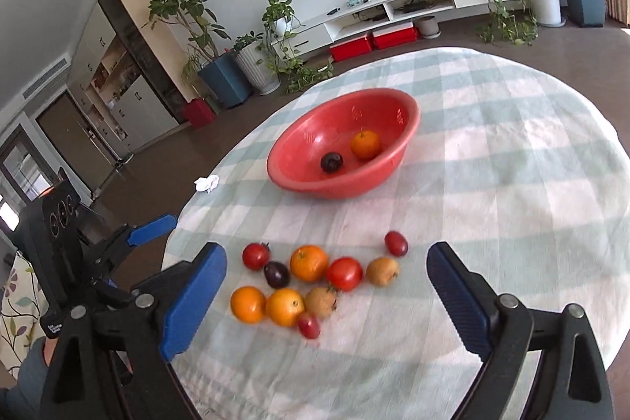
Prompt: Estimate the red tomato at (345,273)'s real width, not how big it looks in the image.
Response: About 30 mm across.

